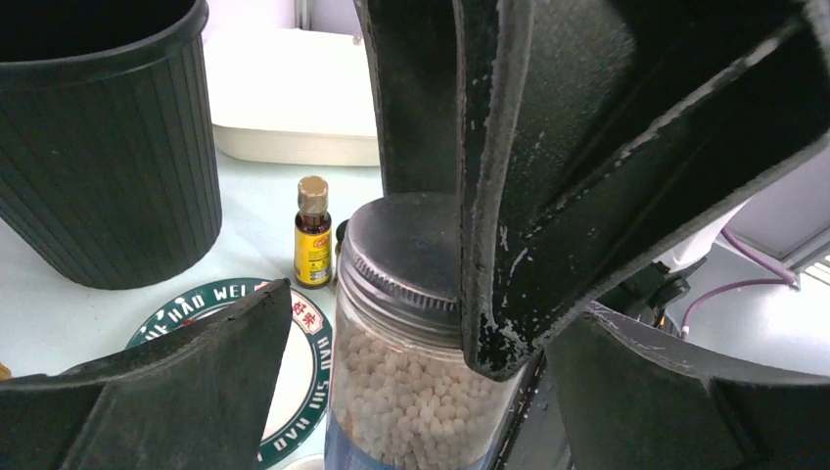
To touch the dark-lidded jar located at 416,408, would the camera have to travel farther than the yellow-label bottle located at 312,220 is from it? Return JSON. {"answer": "no"}
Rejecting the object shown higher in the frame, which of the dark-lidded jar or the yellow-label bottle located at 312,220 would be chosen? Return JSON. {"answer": "the dark-lidded jar"}
